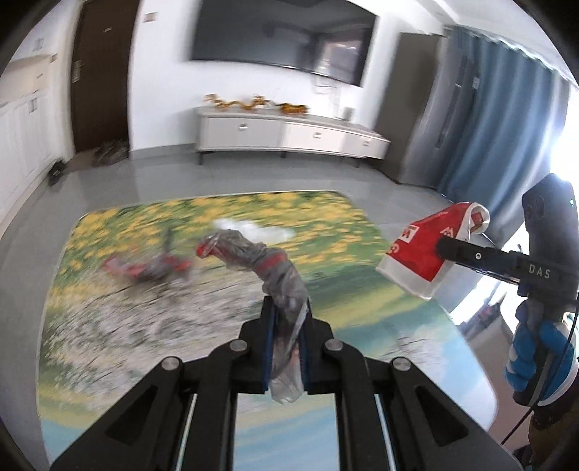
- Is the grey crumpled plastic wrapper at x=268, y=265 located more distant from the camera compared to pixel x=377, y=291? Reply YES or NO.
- NO
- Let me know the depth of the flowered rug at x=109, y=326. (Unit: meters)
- Somewhere near 0.182 m.
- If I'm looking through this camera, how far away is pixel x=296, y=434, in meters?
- Looks like 0.150 m.
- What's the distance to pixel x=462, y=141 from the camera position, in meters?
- It's about 1.771 m away.
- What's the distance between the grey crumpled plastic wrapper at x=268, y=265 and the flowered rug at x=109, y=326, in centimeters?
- They're about 21.8 cm apart.
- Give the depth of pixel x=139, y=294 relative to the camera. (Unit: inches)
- Maybe 8.8 in.
